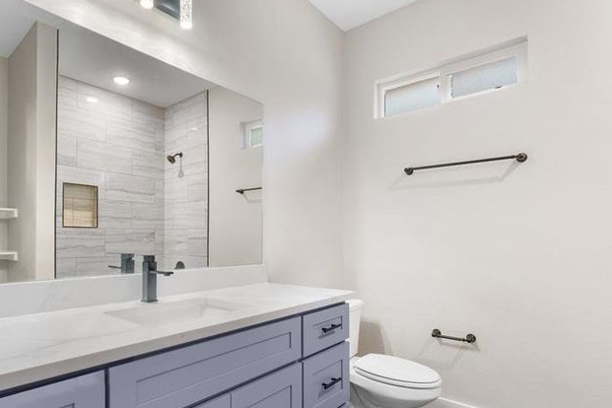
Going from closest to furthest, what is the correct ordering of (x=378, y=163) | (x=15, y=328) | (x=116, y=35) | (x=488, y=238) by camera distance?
(x=15, y=328) < (x=116, y=35) < (x=488, y=238) < (x=378, y=163)

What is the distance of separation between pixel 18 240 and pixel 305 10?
2147mm

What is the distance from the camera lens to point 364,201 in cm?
264

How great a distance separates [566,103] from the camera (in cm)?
208

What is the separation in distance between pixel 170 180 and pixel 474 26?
1.96 m

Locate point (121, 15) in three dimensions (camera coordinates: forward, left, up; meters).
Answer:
(1.42, 0.72, 0.73)

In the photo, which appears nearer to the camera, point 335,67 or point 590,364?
point 590,364

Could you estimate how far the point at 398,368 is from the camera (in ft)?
6.34

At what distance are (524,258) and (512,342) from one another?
1.51 ft

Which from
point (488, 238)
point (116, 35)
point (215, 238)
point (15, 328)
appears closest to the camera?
point (15, 328)

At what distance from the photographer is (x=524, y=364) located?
2.06 m

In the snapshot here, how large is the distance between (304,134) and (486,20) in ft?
3.88

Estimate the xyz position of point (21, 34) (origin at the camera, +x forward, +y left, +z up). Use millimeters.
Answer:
(1126, 914, 541)

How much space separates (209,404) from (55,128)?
1.05 metres

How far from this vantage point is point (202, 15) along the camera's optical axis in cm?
176

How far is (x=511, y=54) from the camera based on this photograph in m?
2.32

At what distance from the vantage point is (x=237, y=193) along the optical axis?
74.5 inches

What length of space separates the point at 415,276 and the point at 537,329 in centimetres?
66

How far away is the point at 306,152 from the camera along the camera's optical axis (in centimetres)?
240

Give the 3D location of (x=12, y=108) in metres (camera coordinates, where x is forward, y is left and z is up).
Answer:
(1.08, 0.92, 0.30)

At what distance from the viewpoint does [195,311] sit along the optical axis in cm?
141

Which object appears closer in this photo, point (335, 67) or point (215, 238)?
point (215, 238)

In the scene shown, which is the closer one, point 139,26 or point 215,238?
point 139,26
